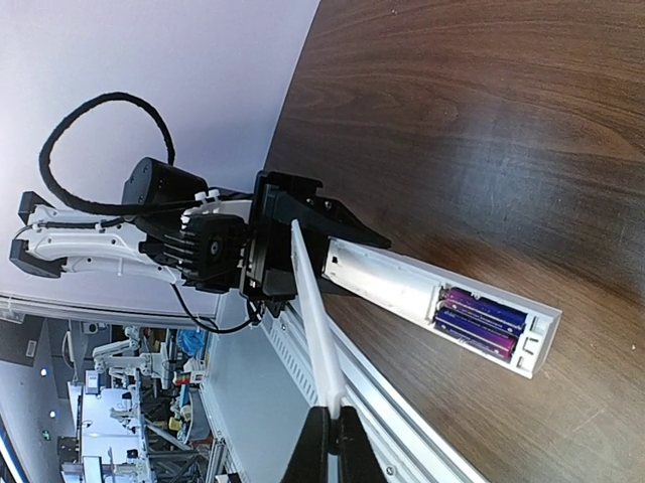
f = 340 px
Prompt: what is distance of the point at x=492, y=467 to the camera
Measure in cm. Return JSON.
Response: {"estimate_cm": 21.1}

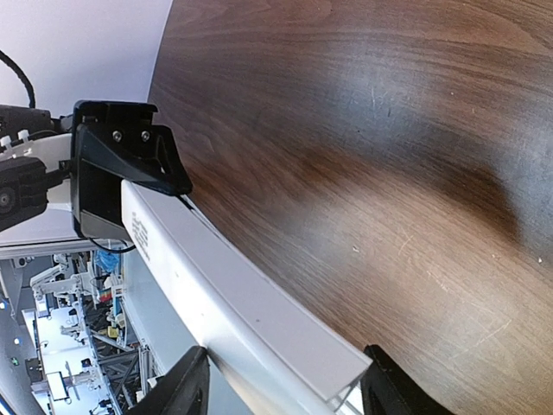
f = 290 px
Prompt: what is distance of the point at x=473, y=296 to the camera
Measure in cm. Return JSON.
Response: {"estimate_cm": 15.3}

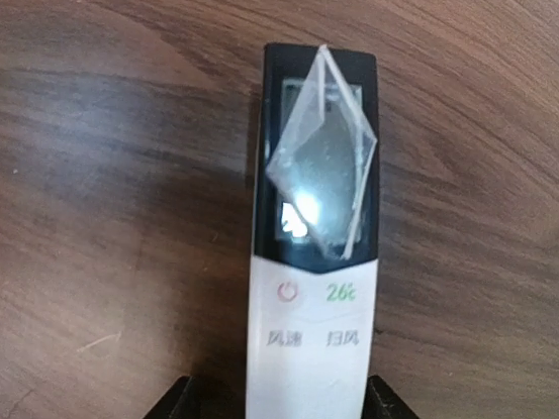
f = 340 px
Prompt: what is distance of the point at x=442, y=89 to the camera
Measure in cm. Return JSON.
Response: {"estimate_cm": 10.7}

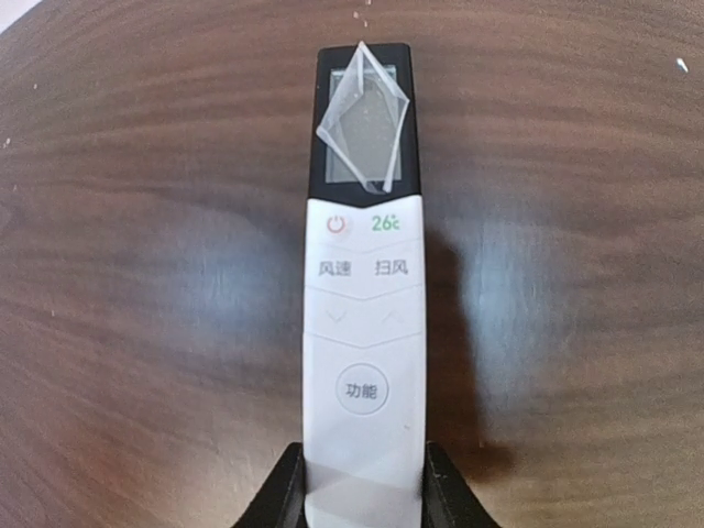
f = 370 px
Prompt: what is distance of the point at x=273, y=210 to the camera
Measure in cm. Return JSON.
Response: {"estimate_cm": 13.1}

